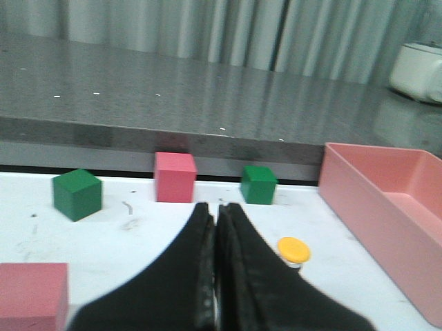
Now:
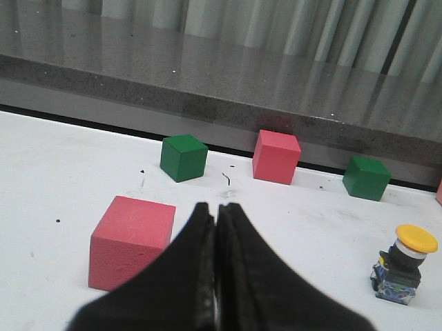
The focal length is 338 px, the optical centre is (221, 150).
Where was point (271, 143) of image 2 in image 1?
[167, 166]
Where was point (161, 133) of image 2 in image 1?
[51, 165]
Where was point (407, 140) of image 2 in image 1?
[288, 145]
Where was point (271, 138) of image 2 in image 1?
[168, 161]
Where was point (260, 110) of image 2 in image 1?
[154, 133]
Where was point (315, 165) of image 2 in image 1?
[214, 177]
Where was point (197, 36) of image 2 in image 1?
[84, 43]
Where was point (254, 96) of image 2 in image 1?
[147, 116]
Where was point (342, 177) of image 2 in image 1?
[239, 185]
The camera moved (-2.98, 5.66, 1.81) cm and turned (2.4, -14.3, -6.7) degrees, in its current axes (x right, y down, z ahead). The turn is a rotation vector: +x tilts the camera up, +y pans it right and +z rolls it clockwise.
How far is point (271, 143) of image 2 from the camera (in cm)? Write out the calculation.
Same point in image 1: (167, 166)
Lens distortion: small
With the camera's turn undone = (167, 166) rotated by (-2.4, 14.3, 6.7) degrees = (249, 179)
Parallax in y = 179 - 143 = 36 px
Pixels from centre = 179 - 150 = 29 px
Depth = (focal length × move down - pixels from centre × move ahead) / parallax = (338 × 5.66 - 29 × 1.81) / 36 = (1913.08 - 52.49) / 36 = 1860.59 / 36 = 51.7 cm
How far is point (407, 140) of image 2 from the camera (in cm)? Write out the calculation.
Same point in image 1: (288, 145)
Lens distortion: small
With the camera's turn undone = (288, 145) rotated by (-2.4, 14.3, 6.7) degrees = (381, 173)
Parallax in y = 173 - 140 = 33 px
Pixels from centre = 173 - 150 = 23 px
Depth = (focal length × move down - pixels from centre × move ahead) / parallax = (338 × 5.66 - 23 × 1.81) / 33 = (1913.08 - 41.63) / 33 = 1871.45 / 33 = 56.7 cm
